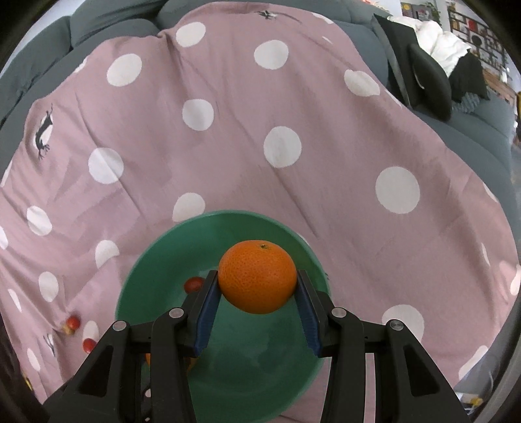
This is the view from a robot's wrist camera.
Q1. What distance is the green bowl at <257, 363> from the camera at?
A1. 16.7 cm.

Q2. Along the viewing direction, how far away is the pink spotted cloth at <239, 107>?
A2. 30.6 cm.

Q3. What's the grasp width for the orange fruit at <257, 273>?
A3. 4.2 cm.

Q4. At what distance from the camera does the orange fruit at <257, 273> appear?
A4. 9.5 cm.

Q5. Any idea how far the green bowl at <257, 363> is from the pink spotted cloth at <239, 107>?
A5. 36.9 cm.

